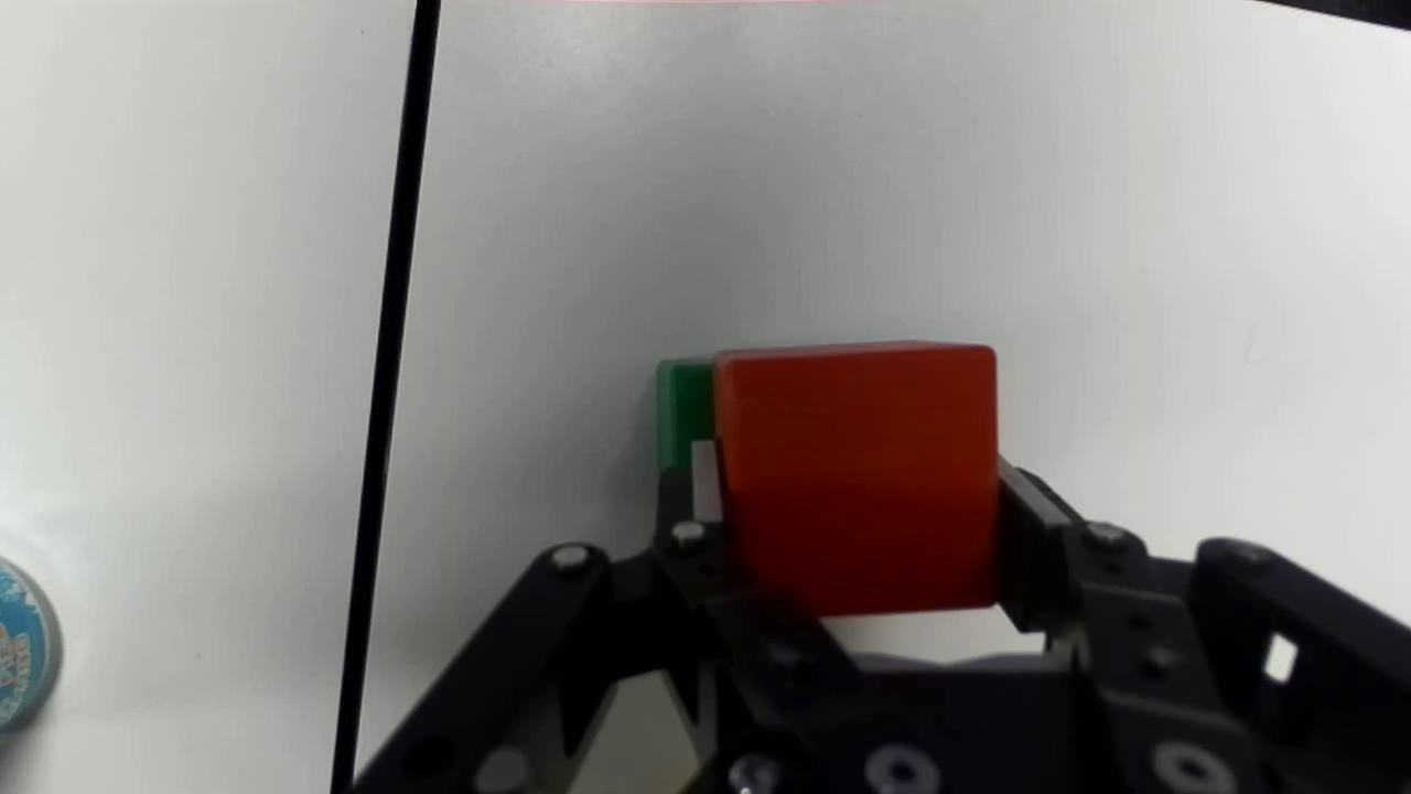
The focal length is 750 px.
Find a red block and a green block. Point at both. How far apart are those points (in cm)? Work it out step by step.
Red block: pixel (861, 441), depth ≈ 14.3 cm
Green block: pixel (684, 408), depth ≈ 19.6 cm
Offset in the image plane ≈ 3.5 cm
Depth offset = 19.6 − 14.3 = 5.3 cm
Distance = √(offset in the image plane² + depth offset²) = √(3.5² + 5.3²) = 6.4 cm
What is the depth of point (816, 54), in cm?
24.2
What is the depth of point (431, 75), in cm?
23.3
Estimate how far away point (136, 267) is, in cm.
22.7
